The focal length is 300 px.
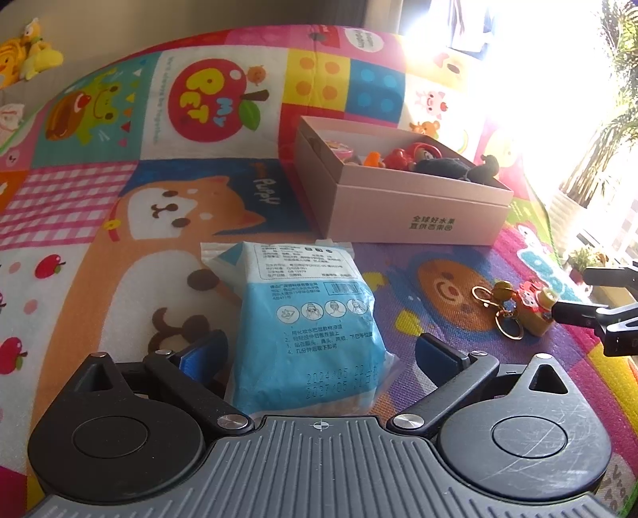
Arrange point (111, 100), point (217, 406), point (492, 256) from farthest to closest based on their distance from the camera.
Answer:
point (111, 100) > point (492, 256) > point (217, 406)

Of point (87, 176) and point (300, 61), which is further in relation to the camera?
point (300, 61)

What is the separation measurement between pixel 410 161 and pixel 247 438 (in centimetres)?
34.0

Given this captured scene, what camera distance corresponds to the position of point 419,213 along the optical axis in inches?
9.64

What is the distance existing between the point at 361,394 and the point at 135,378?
87mm

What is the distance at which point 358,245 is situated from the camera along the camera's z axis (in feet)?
0.83

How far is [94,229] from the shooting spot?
215mm

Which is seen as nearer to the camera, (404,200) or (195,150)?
(404,200)

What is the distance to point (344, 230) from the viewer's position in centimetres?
24.2

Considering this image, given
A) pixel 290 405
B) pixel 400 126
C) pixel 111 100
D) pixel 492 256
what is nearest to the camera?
pixel 290 405

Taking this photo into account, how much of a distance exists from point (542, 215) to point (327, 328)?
2.350 feet

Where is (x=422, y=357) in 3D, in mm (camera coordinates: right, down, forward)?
(47, 43, 126)

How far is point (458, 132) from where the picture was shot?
0.49 meters

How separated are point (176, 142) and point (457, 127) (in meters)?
0.49

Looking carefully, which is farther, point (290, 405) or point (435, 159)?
point (435, 159)

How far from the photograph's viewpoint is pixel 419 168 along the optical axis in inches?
12.07

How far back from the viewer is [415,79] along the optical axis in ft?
1.40

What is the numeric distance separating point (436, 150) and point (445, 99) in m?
0.21

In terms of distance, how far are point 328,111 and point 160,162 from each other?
0.26m

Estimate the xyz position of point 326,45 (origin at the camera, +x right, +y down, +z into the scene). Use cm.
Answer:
(1.2, -34.9, 38.5)

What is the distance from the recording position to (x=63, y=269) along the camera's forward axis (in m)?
0.17

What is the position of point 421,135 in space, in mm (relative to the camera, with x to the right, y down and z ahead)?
(152, -191, 399)

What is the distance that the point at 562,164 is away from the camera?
4.155 feet
